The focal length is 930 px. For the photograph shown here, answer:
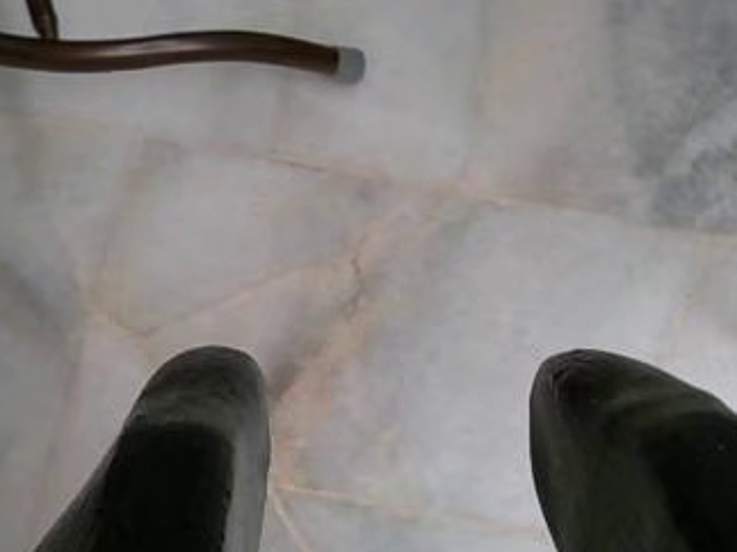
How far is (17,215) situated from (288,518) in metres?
0.32

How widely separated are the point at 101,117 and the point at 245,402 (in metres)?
0.69

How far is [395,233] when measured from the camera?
699 millimetres

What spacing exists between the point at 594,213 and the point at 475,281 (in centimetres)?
10.0

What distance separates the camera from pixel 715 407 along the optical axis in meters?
0.08

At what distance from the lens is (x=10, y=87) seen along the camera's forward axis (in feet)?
2.45

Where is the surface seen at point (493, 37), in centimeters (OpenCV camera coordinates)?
(9.5, -18.3, 73.9)

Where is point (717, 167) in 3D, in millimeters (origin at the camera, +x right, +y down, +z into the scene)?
(251, -78, 708)

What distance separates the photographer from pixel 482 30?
2.432 ft

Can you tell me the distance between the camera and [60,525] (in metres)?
0.07

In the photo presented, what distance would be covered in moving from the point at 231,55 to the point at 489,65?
206 mm

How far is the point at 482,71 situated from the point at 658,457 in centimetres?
68.3

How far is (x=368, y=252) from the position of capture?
0.70m

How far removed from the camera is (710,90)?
724 millimetres

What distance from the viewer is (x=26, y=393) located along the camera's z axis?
26.63 inches

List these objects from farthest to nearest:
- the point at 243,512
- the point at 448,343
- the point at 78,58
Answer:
the point at 448,343 > the point at 78,58 > the point at 243,512

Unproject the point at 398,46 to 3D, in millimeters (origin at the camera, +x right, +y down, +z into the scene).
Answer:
(22, -179, 740)

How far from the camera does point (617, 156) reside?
71.1cm

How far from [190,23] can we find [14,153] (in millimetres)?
178

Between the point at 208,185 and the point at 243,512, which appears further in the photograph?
the point at 208,185

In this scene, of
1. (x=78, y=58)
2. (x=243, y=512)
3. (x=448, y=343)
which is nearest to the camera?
(x=243, y=512)

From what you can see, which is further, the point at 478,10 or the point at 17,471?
the point at 478,10
